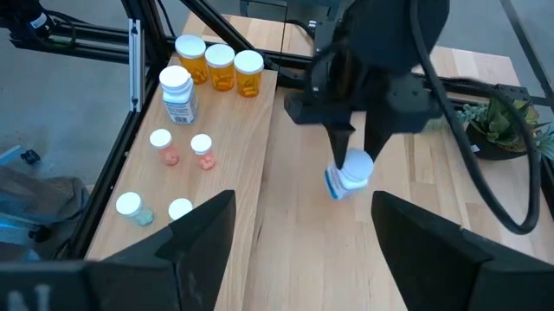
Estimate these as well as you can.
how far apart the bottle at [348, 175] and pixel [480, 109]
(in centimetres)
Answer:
Approximately 29.9cm.
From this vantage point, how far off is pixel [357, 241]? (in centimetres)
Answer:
Approximately 42.1cm.
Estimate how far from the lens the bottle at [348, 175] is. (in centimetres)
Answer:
Approximately 34.8cm.
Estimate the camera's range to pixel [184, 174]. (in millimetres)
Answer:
Approximately 400mm.
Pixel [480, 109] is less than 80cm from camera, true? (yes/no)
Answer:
Yes.
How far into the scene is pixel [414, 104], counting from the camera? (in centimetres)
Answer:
Approximately 25.3cm.
